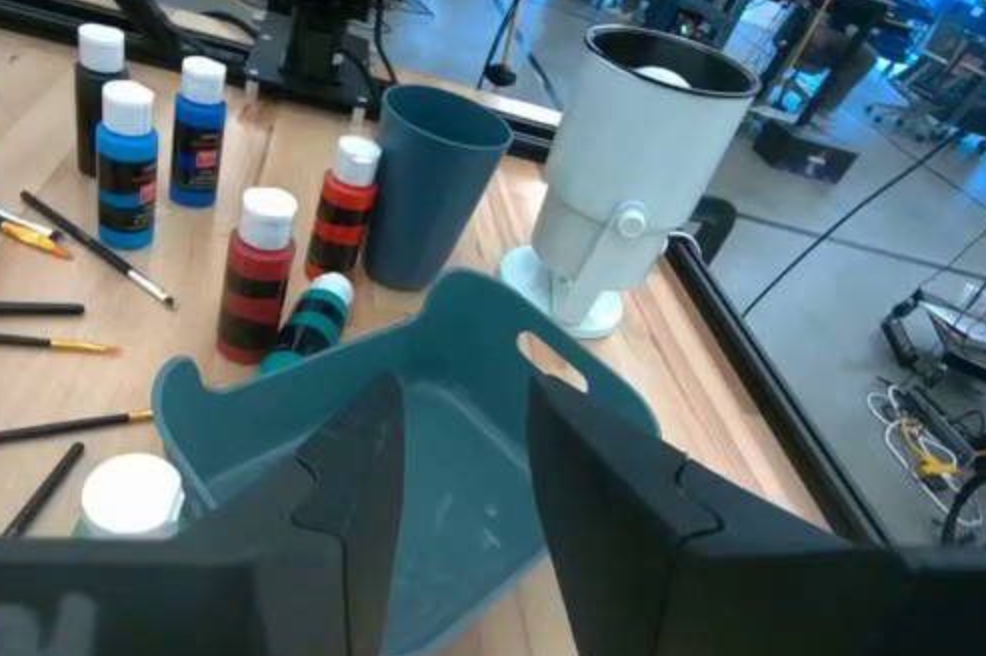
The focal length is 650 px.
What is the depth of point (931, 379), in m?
2.339
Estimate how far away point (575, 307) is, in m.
0.458
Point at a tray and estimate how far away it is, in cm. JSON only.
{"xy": [471, 543], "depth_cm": 31.7}
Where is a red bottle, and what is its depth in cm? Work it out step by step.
Position in the image: (263, 247)
Opposite edges: (227, 270), (286, 280)
Apparent size = √((286 - 227)² + (280 - 270)²) = 60 px
Physical size ≈ 3.0 cm
Distance from the camera = focal length × physical size / apparent size = 650 × 3.0 / 60 = 32.5 cm
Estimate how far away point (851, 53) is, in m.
3.691
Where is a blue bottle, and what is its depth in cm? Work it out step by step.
Position in the image: (125, 133)
Opposite edges: (127, 81), (127, 249)
Apparent size = 249 - 81 = 168 px
Physical size ≈ 10.3 cm
Distance from the camera = focal length × physical size / apparent size = 650 × 10.3 / 168 = 39.9 cm
